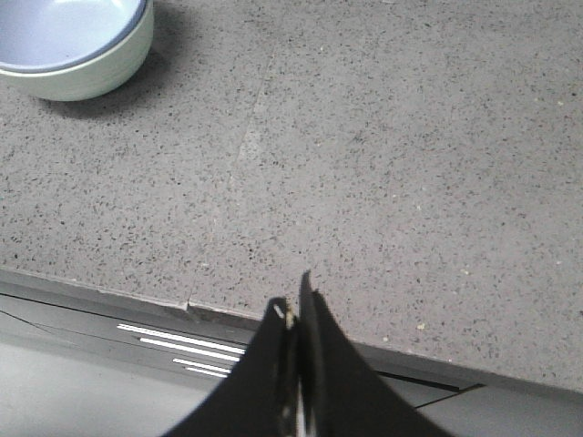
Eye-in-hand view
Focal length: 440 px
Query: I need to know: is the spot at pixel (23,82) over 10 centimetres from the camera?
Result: Yes
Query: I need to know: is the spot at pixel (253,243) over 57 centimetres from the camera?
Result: No
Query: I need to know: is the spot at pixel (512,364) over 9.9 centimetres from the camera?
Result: Yes
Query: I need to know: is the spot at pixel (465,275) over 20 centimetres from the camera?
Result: Yes
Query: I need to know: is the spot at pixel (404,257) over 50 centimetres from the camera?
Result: No
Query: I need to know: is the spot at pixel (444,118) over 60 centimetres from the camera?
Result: No
